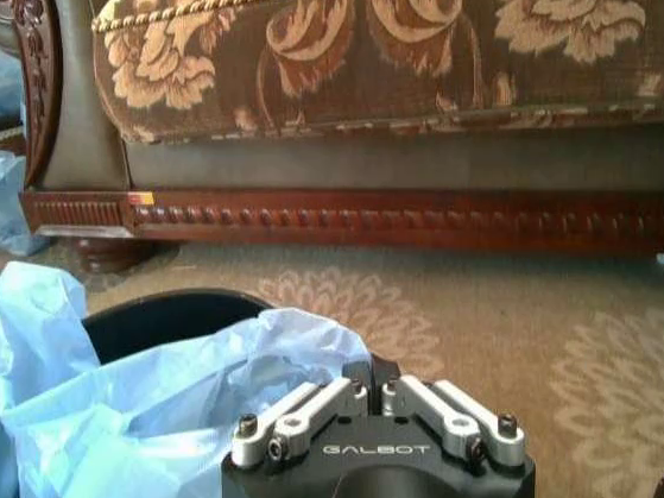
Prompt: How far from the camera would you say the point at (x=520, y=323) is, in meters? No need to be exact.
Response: Approx. 0.67 meters.

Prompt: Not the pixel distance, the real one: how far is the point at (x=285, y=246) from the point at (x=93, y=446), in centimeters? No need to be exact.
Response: Approx. 76 centimeters.

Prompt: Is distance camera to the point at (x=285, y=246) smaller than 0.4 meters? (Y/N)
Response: N.

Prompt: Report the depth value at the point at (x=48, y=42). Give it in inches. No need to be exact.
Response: Approx. 29 inches.

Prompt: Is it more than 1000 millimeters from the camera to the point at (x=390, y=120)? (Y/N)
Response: N.

